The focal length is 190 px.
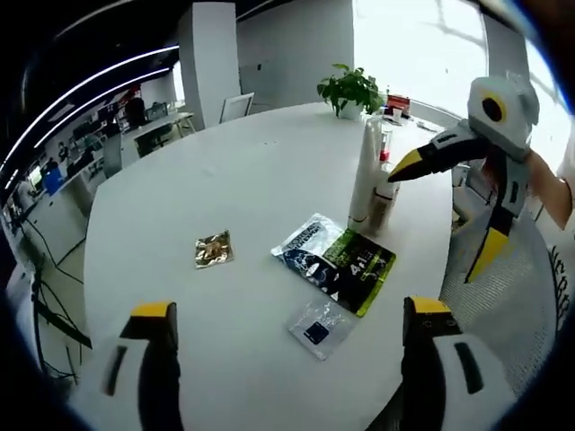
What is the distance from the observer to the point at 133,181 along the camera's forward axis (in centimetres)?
52.1

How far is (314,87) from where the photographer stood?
229.0 centimetres

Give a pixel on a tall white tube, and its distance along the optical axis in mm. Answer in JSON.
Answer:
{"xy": [367, 171], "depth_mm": 222}

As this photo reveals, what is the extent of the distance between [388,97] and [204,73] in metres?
2.343

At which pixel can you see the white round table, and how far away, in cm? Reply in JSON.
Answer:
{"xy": [225, 180], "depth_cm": 45.5}

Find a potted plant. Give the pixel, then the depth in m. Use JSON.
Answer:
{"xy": [350, 90], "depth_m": 0.798}

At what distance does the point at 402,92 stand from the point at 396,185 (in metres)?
2.360

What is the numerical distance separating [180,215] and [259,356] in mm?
318

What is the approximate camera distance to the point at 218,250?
286 mm

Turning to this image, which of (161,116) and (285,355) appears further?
(161,116)

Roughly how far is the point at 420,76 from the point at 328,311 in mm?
2546

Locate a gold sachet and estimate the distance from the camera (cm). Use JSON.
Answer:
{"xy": [214, 249], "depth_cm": 28.9}

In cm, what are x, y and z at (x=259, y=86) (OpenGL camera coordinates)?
(-56.5, 227.2, -276.8)

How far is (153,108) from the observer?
7.816 ft

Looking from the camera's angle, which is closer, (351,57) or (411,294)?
(411,294)

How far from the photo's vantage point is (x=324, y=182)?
42.4 cm

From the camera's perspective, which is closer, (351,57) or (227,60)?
(351,57)

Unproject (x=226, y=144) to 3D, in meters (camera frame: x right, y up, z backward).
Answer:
(-0.252, 0.278, -0.677)

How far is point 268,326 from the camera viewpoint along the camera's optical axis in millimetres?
196

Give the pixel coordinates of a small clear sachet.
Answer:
(319, 328)

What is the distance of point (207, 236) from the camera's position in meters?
0.311

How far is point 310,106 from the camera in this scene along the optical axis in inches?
51.30
